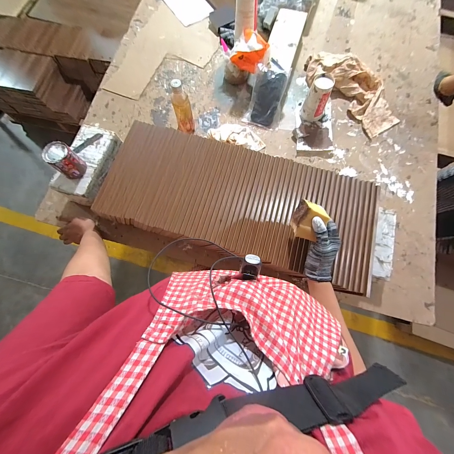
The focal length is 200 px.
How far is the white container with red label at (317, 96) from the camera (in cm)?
67.9
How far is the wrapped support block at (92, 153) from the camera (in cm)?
60.9
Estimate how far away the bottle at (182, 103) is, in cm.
64.5
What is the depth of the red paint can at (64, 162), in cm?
53.9
